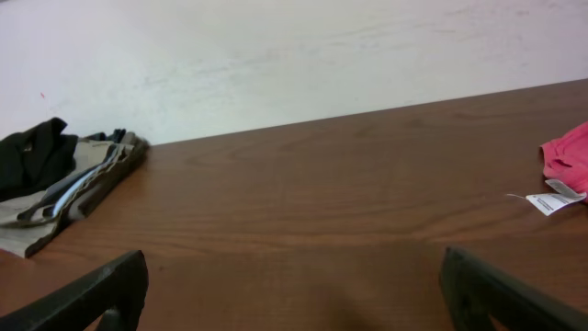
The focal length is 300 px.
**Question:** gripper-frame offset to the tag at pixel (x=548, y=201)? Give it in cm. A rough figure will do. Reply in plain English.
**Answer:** The gripper should go 26 cm to the right, 9 cm down and 19 cm forward.

